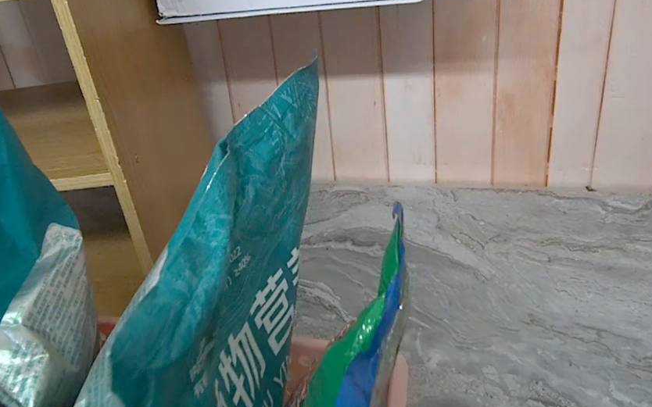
Operator: Compared to the spot at x=577, y=240, how much farther from the lens is the spot at x=356, y=155?
A) 10.6 centimeters
B) 15.1 centimeters
Robot: B
Operator: How far does the camera sit from the spot at x=611, y=41?
A) 28.3 centimeters
B) 114.4 centimeters
C) 56.9 centimeters
Robot: C
Operator: Estimate the real-world distance between the spot at x=503, y=303 and the spot at x=116, y=79.
A) 10.6 centimeters
B) 20.6 centimeters
C) 77.0 centimeters
D) 39.8 centimeters
Robot: D
Operator: Is the spot at x=503, y=303 less than 20 centimeters out from the lens?
A) Yes
B) No
Robot: B
Operator: The spot at x=590, y=326 — depth?
A) 153.5 centimeters
B) 85.3 centimeters
C) 47.4 centimeters
Robot: C
Operator: How far does the camera sit from the spot at x=116, y=79?
A) 28.1 centimeters
B) 43.4 centimeters
Robot: B
Operator: Compute the depth of the spot at x=565, y=49 in camera coordinates.
A) 58.4 centimeters
B) 32.7 centimeters
Robot: A
